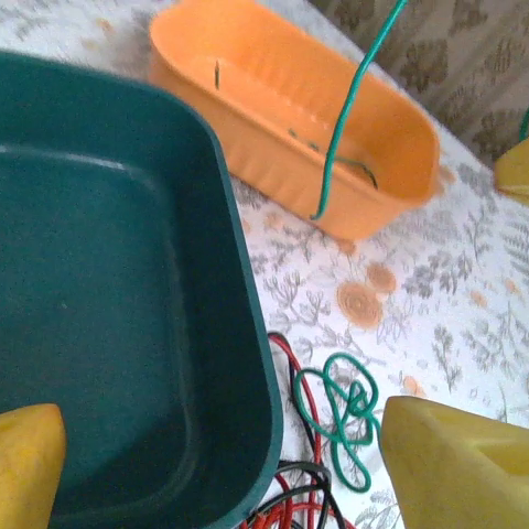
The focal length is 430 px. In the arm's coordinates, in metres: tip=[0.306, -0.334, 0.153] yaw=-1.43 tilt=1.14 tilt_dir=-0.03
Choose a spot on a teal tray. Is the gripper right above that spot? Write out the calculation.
Teal tray: at (46, 276)
Spot straight below the gripper: (118, 508)
Offset right in the picture ~ -0.056 m
Offset up in the picture ~ 0.111 m
Picture right, in the arm's axes = (cos(yaw), sin(yaw)) = (cos(-1.43), sin(-1.43)) = (0.140, -0.990)
Picture up, in the arm's axes = (-sin(yaw), cos(yaw)) = (0.990, 0.140)
Move = offset right * picture right + offset up * picture up = -0.056 * (0.140, -0.990) + 0.111 * (0.990, 0.140) = (0.102, 0.071) m
New position = tip + move = (0.306, -0.334) + (0.102, 0.071) = (0.408, -0.263) m
Length of the move = sqrt(0.102**2 + 0.071**2) = 0.124 m
Lined up (within 0.02 m)? 0.124 >= 0.02, so no
